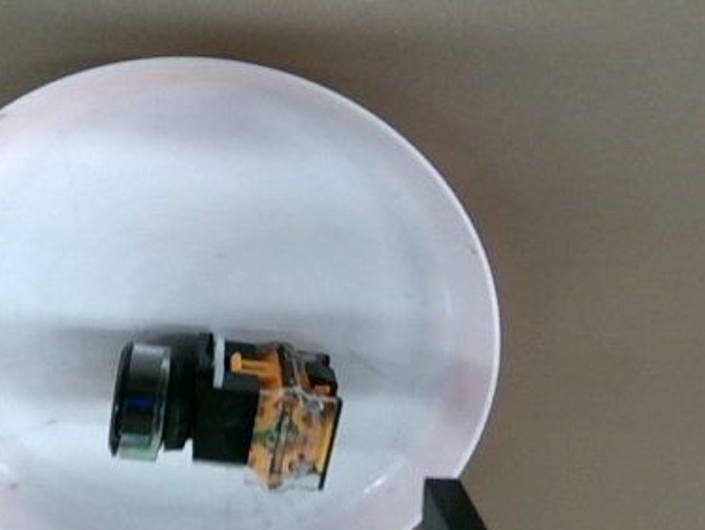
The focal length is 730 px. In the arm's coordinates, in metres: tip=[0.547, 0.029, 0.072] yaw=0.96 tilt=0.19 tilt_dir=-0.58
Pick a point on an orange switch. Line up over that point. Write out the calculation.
Orange switch: at (223, 412)
Where the gripper would land: (222, 388)
Error right in the image ≈ 0.000 m
Error up in the image ≈ -0.007 m
Image right, in the arm's axes = (cos(yaw), sin(yaw)) = (cos(0.96), sin(0.96)) = (0.574, 0.819)
Image up, in the arm's axes = (-sin(yaw), cos(yaw)) = (-0.819, 0.574)
Move = error right * image right + error up * image up = 0.000 * (0.574, 0.819) + (-0.007) * (-0.819, 0.574) = (0.006, -0.004) m
Goal = tip + move = (0.547, 0.029) + (0.006, -0.004) = (0.553, 0.025) m
Distance to move = sqrt(0.006^2 + (-0.004)^2) = 0.007 m
Lined up before moving (within 0.02 m)? 0.007 < 0.02, so yes
